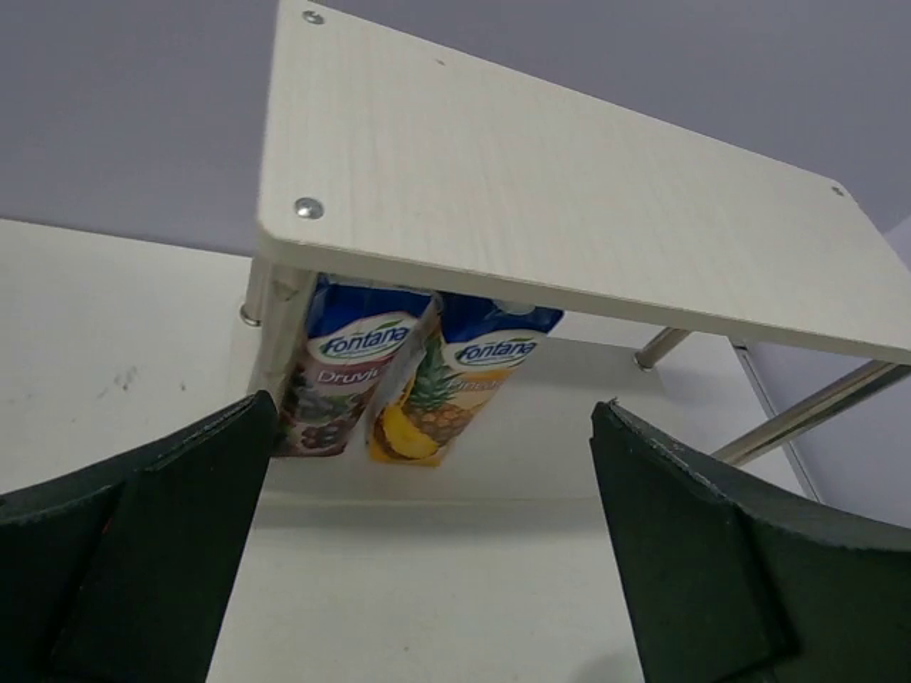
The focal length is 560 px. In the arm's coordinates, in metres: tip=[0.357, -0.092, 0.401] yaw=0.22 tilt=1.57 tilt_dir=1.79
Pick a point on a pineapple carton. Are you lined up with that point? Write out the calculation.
Pineapple carton: pixel (478, 340)
Where the gripper would land if it went straight down: (256, 661)
Gap right in the image: about 0.069 m
Gap up in the image: about 0.140 m
Image right, in the arm's axes = (cos(yaw), sin(yaw)) = (cos(0.22), sin(0.22)) = (0.976, 0.218)
Image up, in the arm's axes = (-sin(yaw), cos(yaw)) = (-0.218, 0.976)
Move = gap right * image right + gap up * image up = 0.069 * (0.976, 0.218) + 0.140 * (-0.218, 0.976) = (0.037, 0.152) m
New position = tip + move = (0.357, -0.092) + (0.037, 0.152) = (0.394, 0.060) m
Distance to move = sqrt(0.037^2 + 0.152^2) = 0.156 m
Lined up (within 0.02 m)? 0.156 >= 0.02, so no
